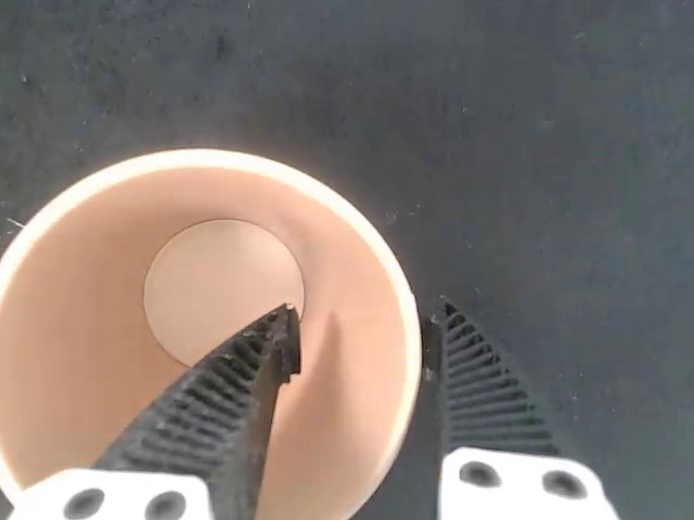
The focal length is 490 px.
For my depth test, please say which of pixel [616, 37] and pixel [106, 80] is the farther object. Reply in plain English.
I'd go with pixel [616, 37].
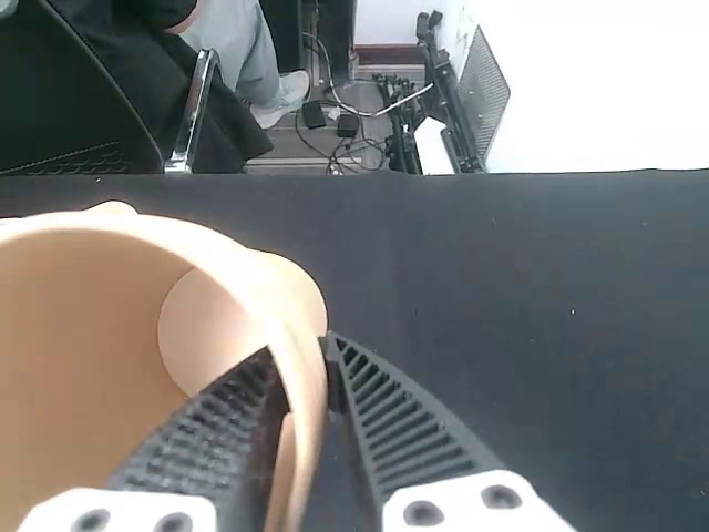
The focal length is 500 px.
For my depth test, please say which of pixel [86, 71] and pixel [337, 104] is the farther object. Reply in plain English.
I'd go with pixel [337, 104].
